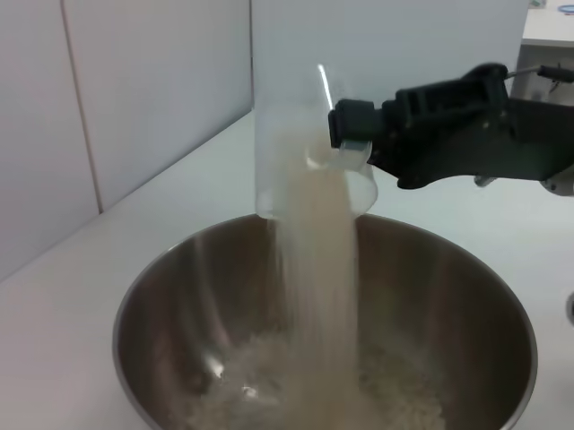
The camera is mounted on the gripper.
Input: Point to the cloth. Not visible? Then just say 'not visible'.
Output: not visible
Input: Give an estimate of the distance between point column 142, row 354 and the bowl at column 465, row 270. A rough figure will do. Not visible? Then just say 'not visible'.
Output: about 8 in
